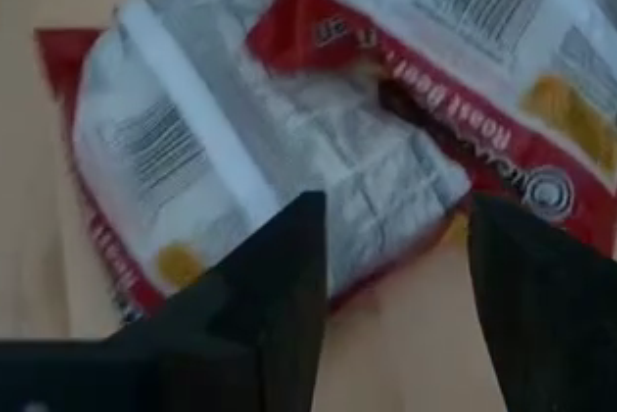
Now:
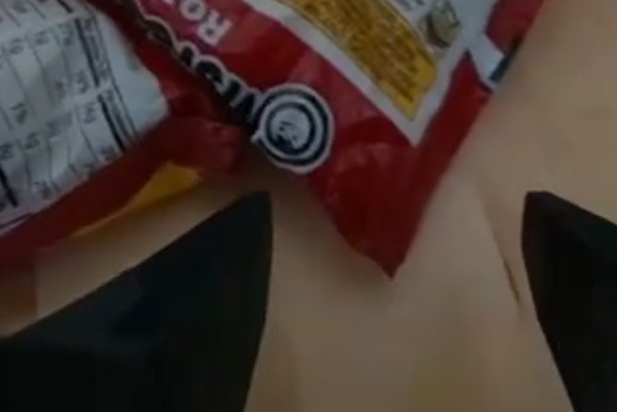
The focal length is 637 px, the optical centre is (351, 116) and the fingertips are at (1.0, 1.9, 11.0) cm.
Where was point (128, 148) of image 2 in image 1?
[447, 211]
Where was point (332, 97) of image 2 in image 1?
[570, 173]
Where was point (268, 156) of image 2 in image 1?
[533, 211]
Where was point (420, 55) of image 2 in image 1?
[615, 140]
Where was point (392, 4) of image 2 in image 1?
[598, 111]
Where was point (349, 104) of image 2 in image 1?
[580, 177]
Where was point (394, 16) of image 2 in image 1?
[600, 118]
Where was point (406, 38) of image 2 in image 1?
[607, 130]
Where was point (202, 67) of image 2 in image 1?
[495, 162]
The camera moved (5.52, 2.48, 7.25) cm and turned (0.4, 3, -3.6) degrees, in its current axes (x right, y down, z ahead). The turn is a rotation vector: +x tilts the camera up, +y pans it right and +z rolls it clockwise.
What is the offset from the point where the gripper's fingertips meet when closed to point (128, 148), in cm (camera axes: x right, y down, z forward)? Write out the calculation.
Same point in image 1: (447, 211)
Lens distortion: small
With the camera's turn undone = (447, 211) rotated by (-0.4, -3, 3.6) degrees = (407, 220)
Parallax in x = 407 − 128 = 279 px
Pixels from centre = 407 − 351 = 56 px
Depth = (focal length × move right − pixels from centre × move ahead) / parallax = (637 × 5.52 − 56 × 7.25) / 279 = (3516.24 − 406) / 279 = 3110.24 / 279 = 11.1 cm
Right of the camera = (x − centre x) × depth / focal length = (128 − 351) × 11.1 / 637 = -3.9 cm
Down from the camera = (y − centre y) × depth / focal length = (148 − 116) × 11.1 / 637 = 0.6 cm
Offset = (right, down, depth) − fingertips = (-3.9, 0.6, 11.1) − (1.0, 1.9, 11.0) = (-4.9, -1.3, 0.1) cm
If I closed now, would that point be between the fingertips? maybe
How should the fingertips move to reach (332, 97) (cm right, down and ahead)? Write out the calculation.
Same point in image 1: (570, 173)
Lens distortion: small
With the camera's turn undone = (570, 173) rotated by (-0.4, -3, 3.6) degrees = (529, 189)
Parallax in x = 529 − 332 = 197 px
Pixels from centre = 529 − 351 = 178 px
Depth = (focal length × move right − pixels from centre × move ahead) / parallax = (637 × 5.52 − 178 × 7.25) / 197 = (3516.24 − 1290.5) / 197 = 2225.74 / 197 = 11.3 cm
Right of the camera = (x − centre x) × depth / focal length = (332 − 351) × 11.3 / 637 = -0.3 cm
Down from the camera = (y − centre y) × depth / focal length = (97 − 116) × 11.3 / 637 = -0.3 cm
Offset = (right, down, depth) − fingertips = (-0.3, -0.3, 11.3) − (1.0, 1.9, 11.0) = (-1.3, -2.2, 0.3) cm
If I closed now, would that point be between the fingertips? no
